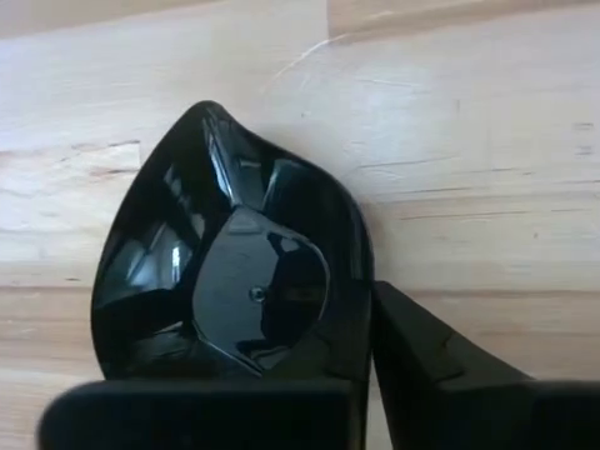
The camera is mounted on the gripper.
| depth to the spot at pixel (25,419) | 19.8 cm |
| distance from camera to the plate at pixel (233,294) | 11.3 cm |
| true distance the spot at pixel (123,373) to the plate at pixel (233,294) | 4.2 cm |
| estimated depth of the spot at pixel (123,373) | 12.2 cm |
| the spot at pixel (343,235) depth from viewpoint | 10.8 cm |
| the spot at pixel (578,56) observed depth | 10.8 cm |
